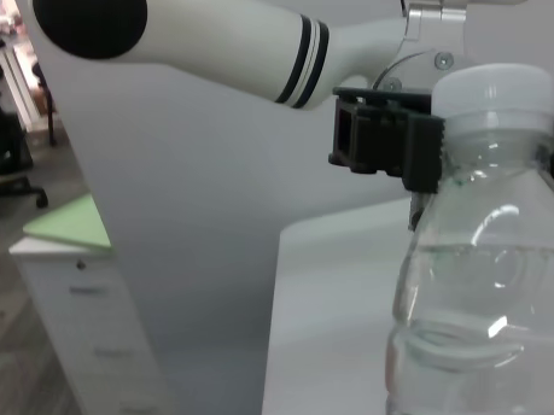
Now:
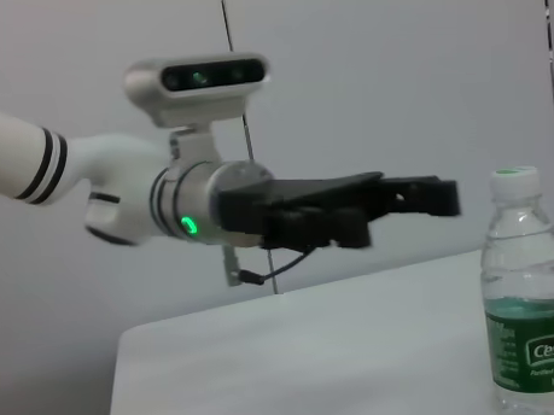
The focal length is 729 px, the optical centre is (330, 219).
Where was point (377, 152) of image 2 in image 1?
out of view
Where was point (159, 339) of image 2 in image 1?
[317, 242]
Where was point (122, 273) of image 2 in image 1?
[279, 171]
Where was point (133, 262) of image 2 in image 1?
[289, 160]
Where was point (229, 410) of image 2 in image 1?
[383, 342]
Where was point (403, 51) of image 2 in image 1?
out of view
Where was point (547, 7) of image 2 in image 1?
out of view
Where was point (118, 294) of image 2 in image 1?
[277, 192]
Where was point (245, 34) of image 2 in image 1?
out of view
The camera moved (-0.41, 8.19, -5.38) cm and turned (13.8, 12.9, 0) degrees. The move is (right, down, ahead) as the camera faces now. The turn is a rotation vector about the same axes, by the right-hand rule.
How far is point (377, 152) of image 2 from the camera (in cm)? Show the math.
In image 1: out of view, so can't triangulate
Depth ~ 91.7 cm
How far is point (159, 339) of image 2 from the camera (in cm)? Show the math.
In image 1: (317, 242)
Lens distortion: small
Corrected for the turn = (317, 242) rotated by (-13.8, -12.9, 0) degrees = (145, 427)
Parallax in y = 427 - 339 = 88 px
Pixels from centre = 427 - 219 = 208 px
Depth = (focal length * move down - pixels from centre * move ahead) / parallax = (729 * 8.19 - 208 * (-5.38)) / 88 = (5970.51 - (-1119.04)) / 88 = 7089.55 / 88 = 80.6 cm
